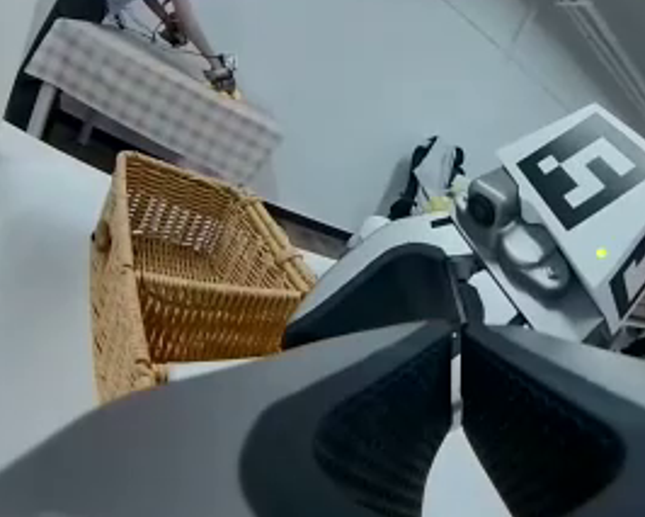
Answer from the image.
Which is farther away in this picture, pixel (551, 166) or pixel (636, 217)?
pixel (551, 166)

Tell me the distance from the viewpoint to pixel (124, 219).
24.6 cm

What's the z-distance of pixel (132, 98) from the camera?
133.0 cm

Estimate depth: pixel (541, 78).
268.6 cm

